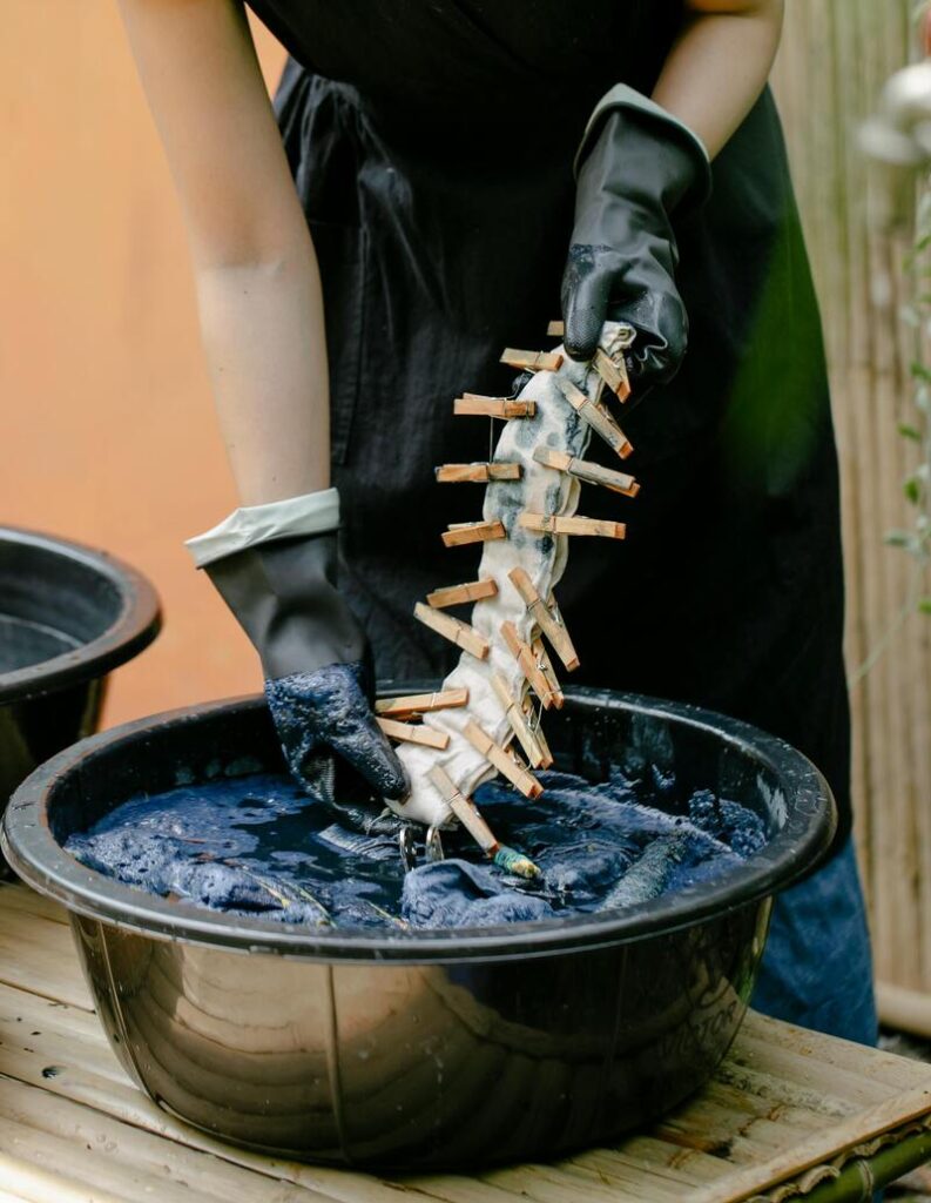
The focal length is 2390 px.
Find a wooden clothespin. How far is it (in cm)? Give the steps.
Location: (479, 825)
Edges: (430, 770), (528, 878)
Size in pixels = sqrt((528 - 430)**2 + (878 - 770)**2) = 146 px
True size ~ 9.1 cm
Distance from the camera = focal length * true size / size in pixels = 2390 * 9.1 / 146 = 149.0 cm
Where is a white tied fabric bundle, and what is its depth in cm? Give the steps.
Location: (497, 568)
Edges: (432, 824), (608, 322)
Size in pixels = sqrt((608 - 432)**2 + (824 - 322)**2) = 532 px
True size ~ 33.6 cm
Distance from the camera = focal length * true size / size in pixels = 2390 * 33.6 / 532 = 150.9 cm
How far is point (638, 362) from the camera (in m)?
1.495
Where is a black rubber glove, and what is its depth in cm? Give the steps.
Location: (632, 233)
Edges: (634, 391), (636, 93)
Size in pixels = sqrt((636 - 634)**2 + (391 - 93)**2) = 298 px
True size ~ 18.8 cm
Distance from the camera = focal length * true size / size in pixels = 2390 * 18.8 / 298 = 150.8 cm
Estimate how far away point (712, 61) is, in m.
1.581
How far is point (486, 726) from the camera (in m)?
1.515
